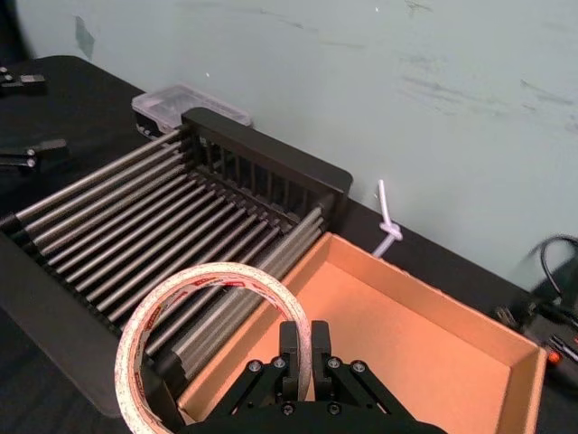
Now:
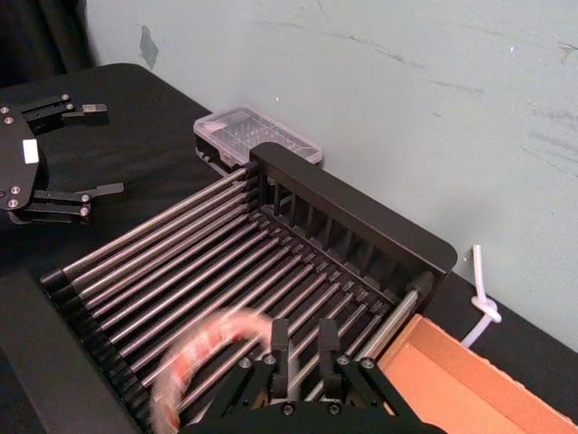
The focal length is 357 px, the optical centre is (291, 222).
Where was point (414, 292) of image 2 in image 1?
[318, 208]
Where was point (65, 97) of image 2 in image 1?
[3, 69]
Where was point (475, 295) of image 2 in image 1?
[382, 221]
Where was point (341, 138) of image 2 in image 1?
[265, 103]
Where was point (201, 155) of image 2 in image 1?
[142, 129]
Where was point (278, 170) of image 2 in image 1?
[206, 128]
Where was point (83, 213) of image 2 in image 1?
[30, 165]
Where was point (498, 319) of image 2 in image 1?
[400, 238]
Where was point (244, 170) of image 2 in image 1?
[177, 131]
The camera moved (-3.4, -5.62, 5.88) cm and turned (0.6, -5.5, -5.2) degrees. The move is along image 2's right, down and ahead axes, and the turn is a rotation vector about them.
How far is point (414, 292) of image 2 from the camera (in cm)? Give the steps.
Same point in image 1: (318, 208)
Lens distortion: small
With the camera's turn undone = (318, 208) rotated by (-0.6, 5.5, 5.2) degrees = (354, 216)
Parallax in y = 216 - 292 = -76 px
Pixels from centre = 216 - 222 = -6 px
Depth = (focal length * move down - pixels from centre * move ahead) / parallax = (357 * (-5.62) - (-6) * 5.88) / (-76) = (-2006.34 - (-35.28)) / (-76) = -1971.06 / (-76) = 25.9 cm
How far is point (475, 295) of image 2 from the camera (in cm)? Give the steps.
Same point in image 1: (382, 221)
Lens distortion: small
With the camera's turn undone = (382, 221) rotated by (-0.6, 5.5, 5.2) degrees = (419, 235)
Parallax in y = 235 - 295 = -60 px
Pixels from centre = 235 - 222 = 13 px
Depth = (focal length * move down - pixels from centre * move ahead) / parallax = (357 * (-5.62) - 13 * 5.88) / (-60) = (-2006.34 - 76.44) / (-60) = -2082.78 / (-60) = 34.7 cm
